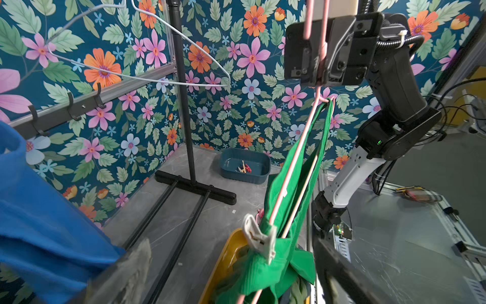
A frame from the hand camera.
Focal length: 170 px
- What's the span of the teal bin at (257, 159) along its longest direction, in centimetres? Just the number.
= 26.0
- What's the depth to the teal bin at (257, 159), in centimetres? Just the number.
= 91.6
